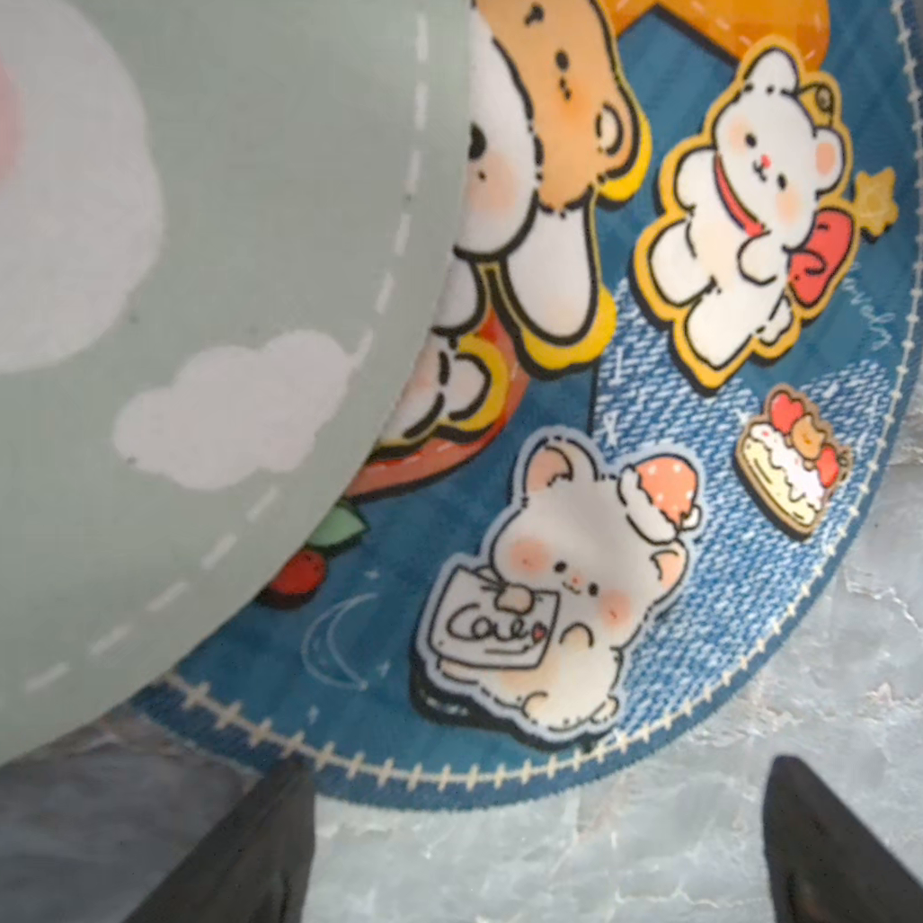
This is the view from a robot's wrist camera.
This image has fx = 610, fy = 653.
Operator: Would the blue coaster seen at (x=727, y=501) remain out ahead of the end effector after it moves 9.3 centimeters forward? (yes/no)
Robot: no
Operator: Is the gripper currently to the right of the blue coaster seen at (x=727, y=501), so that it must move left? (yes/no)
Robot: no
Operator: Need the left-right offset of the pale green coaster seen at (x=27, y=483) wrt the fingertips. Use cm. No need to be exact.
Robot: 6 centimeters left
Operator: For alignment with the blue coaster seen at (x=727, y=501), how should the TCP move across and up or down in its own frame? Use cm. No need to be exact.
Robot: 4 centimeters right and 2 centimeters up
